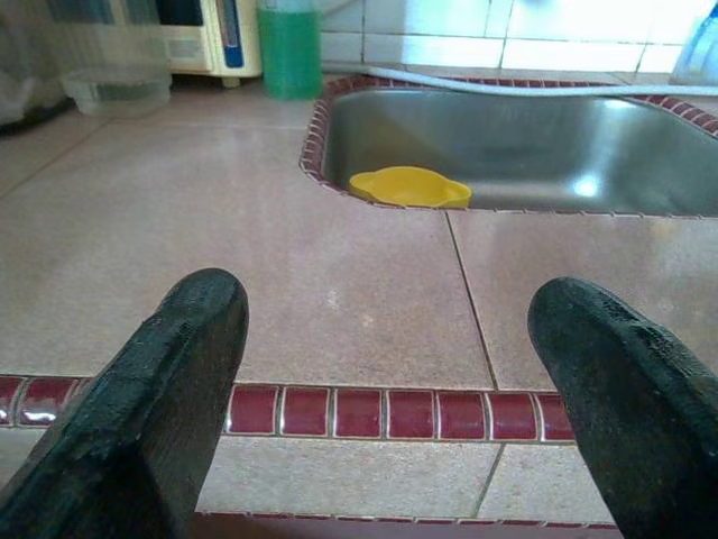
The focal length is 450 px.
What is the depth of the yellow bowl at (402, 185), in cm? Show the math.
Actual size ≈ 14.4 cm
Opposite edges: (350, 183), (470, 189)
Size in the image = √((470 − 350)² + (189 − 183)²) = 120 px
Distance = focal length × actual size ÷ size in the image = 450 × 14.4 ÷ 120 = 54.0 cm
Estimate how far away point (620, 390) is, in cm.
7.1
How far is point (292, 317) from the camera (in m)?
0.205
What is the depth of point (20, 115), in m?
0.363
